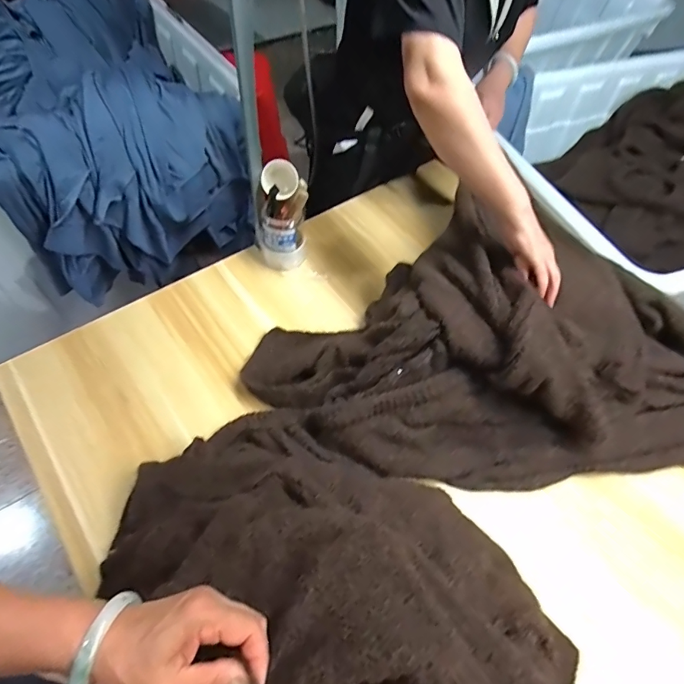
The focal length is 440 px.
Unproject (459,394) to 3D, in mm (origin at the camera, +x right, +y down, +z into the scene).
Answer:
(166, 75, 627)

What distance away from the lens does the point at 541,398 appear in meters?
0.617

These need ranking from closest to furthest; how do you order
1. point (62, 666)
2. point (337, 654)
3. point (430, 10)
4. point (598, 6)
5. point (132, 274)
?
1. point (62, 666)
2. point (337, 654)
3. point (430, 10)
4. point (132, 274)
5. point (598, 6)

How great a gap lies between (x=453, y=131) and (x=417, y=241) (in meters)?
0.338

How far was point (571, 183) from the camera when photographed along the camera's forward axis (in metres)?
1.181

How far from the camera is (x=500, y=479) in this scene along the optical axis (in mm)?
638

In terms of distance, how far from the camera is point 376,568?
39.2cm

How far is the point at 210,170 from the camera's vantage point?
3.314ft

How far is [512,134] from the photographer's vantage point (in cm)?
119.7

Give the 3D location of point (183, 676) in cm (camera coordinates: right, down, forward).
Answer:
(-10.7, 22.4, 29.7)

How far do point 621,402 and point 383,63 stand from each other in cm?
69.7

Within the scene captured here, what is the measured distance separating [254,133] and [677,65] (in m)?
1.425

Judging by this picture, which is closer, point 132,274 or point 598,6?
point 132,274

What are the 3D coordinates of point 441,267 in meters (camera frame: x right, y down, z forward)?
(0.153, -0.114, 0.681)

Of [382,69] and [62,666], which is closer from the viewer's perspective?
[62,666]

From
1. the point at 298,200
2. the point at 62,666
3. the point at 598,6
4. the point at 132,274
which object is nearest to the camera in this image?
the point at 62,666

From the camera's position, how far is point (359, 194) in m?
0.960

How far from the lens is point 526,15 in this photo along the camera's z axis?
0.828 m

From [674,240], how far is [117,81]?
4.533 feet

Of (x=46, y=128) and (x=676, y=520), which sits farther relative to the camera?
(x=46, y=128)

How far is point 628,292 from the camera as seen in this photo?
72.7 cm

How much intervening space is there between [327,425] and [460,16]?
563 mm

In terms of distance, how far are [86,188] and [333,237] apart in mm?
500
